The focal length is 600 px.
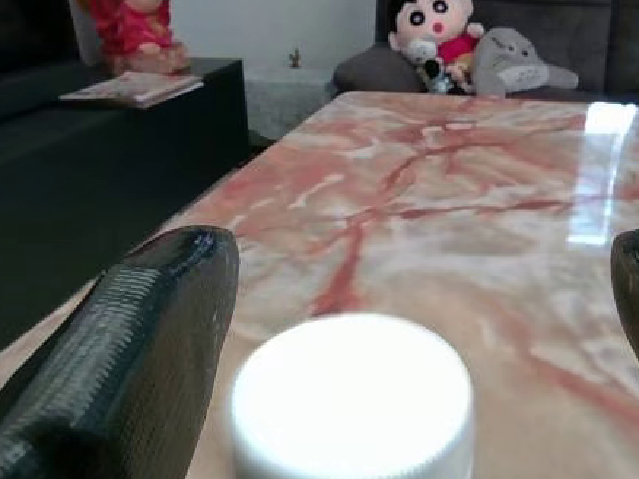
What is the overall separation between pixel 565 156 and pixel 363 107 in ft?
0.90

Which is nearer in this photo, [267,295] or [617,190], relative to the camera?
[267,295]

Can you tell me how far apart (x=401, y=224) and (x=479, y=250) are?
0.208 feet

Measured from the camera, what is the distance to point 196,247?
0.285ft

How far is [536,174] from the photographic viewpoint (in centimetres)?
48.6

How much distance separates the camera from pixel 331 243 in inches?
15.63

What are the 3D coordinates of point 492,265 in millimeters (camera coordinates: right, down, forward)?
(108, 16, 358)

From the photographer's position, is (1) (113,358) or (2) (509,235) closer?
(1) (113,358)

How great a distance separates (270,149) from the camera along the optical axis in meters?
0.58

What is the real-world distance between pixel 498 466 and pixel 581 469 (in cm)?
3.1

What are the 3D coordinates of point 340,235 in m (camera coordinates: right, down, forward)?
(0.015, -0.003, 0.405)

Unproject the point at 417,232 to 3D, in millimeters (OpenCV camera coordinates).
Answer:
(68, -5, 402)

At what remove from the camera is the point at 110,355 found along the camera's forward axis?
64 millimetres

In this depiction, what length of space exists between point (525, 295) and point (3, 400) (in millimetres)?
302

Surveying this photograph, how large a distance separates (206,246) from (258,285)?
266 millimetres

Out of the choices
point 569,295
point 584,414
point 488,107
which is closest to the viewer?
point 584,414

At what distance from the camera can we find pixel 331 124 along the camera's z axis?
64.7 centimetres

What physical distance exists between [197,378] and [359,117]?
0.61 m

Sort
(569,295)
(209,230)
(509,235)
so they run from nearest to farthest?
(209,230), (569,295), (509,235)

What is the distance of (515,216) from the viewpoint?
41.4cm

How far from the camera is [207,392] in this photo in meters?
0.09

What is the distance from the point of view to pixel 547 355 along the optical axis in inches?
10.94

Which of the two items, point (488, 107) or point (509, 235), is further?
point (488, 107)
